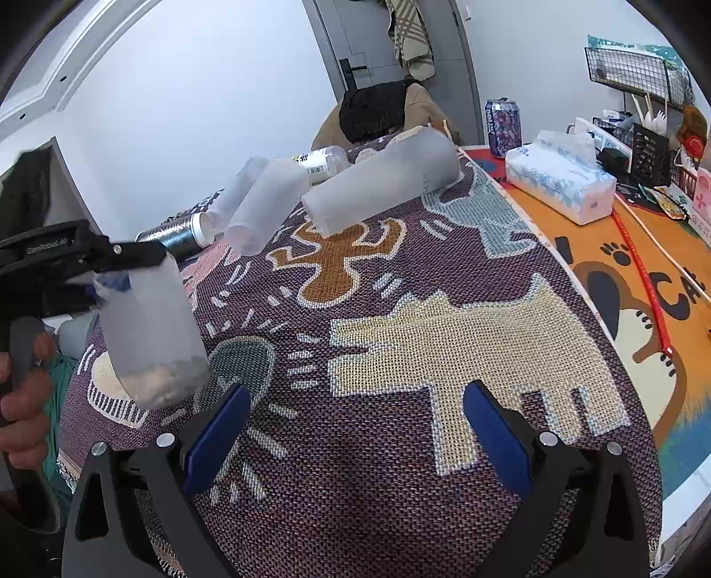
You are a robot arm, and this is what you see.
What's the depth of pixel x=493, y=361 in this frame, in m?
It's about 0.152 metres away.
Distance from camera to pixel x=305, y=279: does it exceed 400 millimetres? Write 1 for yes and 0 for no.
0
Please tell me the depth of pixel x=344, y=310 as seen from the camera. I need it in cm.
Roughly 21.9 centimetres from the viewpoint.
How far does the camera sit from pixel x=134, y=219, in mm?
1841 millimetres or so.
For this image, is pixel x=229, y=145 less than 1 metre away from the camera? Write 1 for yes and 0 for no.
0
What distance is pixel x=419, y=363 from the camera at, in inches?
About 6.6 inches.
